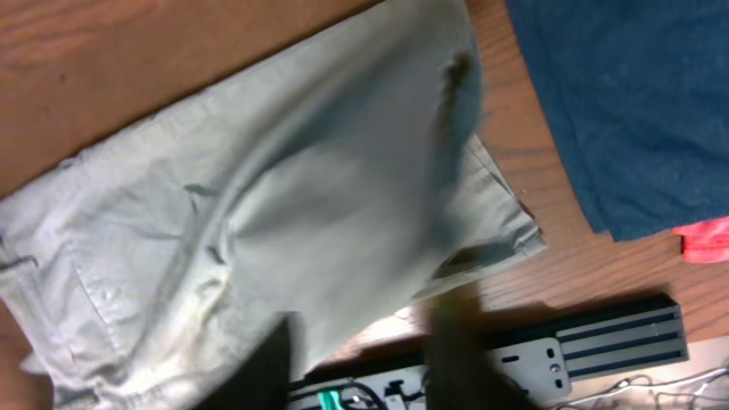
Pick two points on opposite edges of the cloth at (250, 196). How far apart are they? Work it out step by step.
True size ≈ 27.9 cm
Opposite edges: (200, 92), (328, 354)
Apparent size = √((328 − 200)² + (354 − 92)²) = 292 px
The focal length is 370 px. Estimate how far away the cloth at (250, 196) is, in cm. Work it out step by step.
Distance from the camera = focal length × true size / apparent size = 370 × 27.9 / 292 = 35.4 cm
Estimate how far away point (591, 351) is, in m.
0.33
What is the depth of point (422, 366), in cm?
35.6
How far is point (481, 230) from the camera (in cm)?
33.3
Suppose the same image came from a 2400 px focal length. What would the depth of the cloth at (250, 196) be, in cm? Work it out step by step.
Distance from the camera = focal length × true size / apparent size = 2400 × 27.9 / 292 = 229.3 cm
